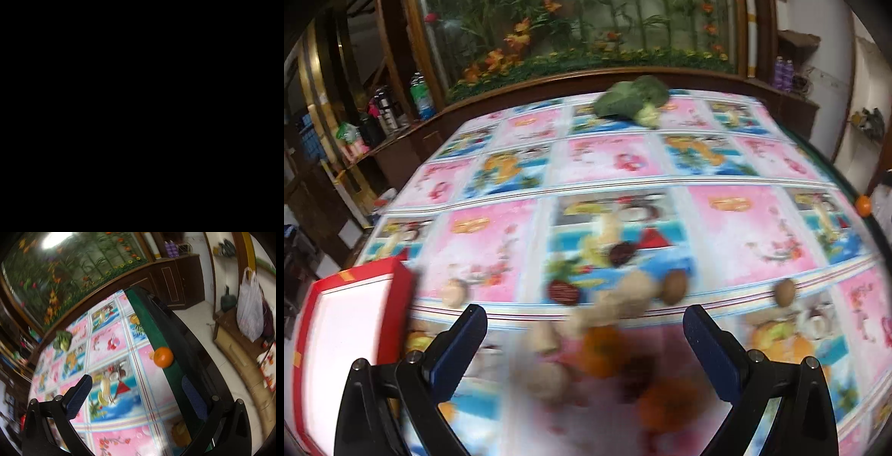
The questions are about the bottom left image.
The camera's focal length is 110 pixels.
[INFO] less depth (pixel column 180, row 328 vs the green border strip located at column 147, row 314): pixel column 180, row 328
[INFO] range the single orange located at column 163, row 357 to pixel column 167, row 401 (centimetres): 7.1
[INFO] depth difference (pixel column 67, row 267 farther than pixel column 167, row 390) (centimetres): 59.8
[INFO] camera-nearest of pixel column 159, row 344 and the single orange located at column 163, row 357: single orange located at column 163, row 357
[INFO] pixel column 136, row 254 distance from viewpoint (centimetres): 87.2
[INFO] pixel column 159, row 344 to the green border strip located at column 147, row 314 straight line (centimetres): 12.0
